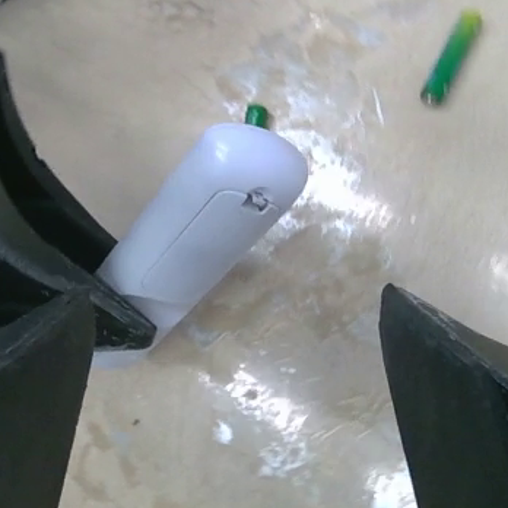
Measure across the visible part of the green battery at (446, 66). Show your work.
Physical span ≈ 4.5 cm
Edge pixels: (427, 102), (476, 12)
Apparent span = sqrt((476 - 427)^2 + (102 - 12)^2) = 102 px
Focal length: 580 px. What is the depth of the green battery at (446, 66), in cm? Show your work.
Distance from the camera = focal length * physical span / apparent span = 580 * 4.5 / 102 = 25.6 cm
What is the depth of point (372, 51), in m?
0.279
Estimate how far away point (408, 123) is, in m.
0.264
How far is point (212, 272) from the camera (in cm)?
22.1
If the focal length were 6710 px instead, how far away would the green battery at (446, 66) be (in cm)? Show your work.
Distance from the camera = focal length * physical span / apparent span = 6710 * 4.5 / 102 = 296.0 cm
